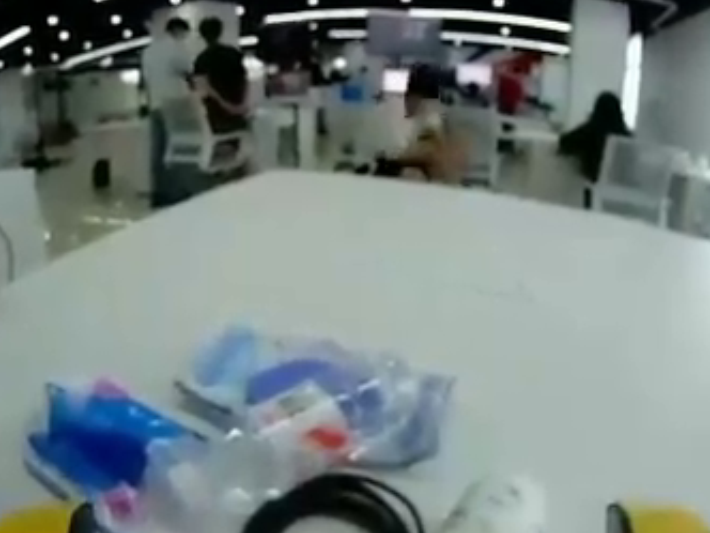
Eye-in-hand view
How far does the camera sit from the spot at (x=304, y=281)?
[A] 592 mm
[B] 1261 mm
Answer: A
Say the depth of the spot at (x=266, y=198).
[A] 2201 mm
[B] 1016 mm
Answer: B
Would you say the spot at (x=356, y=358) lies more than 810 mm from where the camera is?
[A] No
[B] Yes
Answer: A
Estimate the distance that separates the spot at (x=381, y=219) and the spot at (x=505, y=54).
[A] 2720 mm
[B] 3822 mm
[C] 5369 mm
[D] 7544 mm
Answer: C
